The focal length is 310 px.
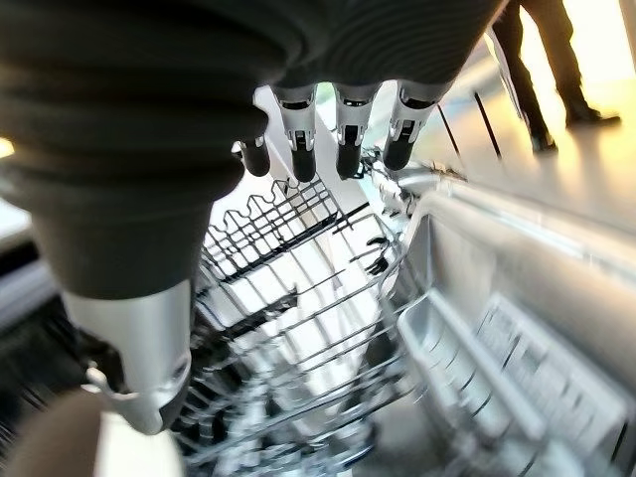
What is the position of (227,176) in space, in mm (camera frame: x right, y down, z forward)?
(-16, -16, 65)

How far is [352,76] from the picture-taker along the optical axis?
0.247ft

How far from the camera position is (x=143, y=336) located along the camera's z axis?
0.087 meters

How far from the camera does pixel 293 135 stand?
0.162 m

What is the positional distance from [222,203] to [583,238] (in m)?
0.394

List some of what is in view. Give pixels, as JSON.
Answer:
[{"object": "dishwasher door", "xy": [517, 348]}]

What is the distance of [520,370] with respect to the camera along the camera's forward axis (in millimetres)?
217

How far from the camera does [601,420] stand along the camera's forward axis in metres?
0.167

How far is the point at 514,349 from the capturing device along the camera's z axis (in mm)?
223

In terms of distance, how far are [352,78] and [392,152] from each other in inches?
3.65

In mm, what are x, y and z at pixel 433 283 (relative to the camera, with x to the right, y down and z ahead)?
(134, 31, 322)

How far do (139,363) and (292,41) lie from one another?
0.091 meters

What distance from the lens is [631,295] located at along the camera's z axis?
159 mm

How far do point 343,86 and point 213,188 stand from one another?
0.246 ft

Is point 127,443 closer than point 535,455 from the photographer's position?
Yes

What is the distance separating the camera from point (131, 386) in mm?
97

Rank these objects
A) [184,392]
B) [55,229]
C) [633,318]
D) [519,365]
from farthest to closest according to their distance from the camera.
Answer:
[519,365], [633,318], [184,392], [55,229]

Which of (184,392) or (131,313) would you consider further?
(184,392)
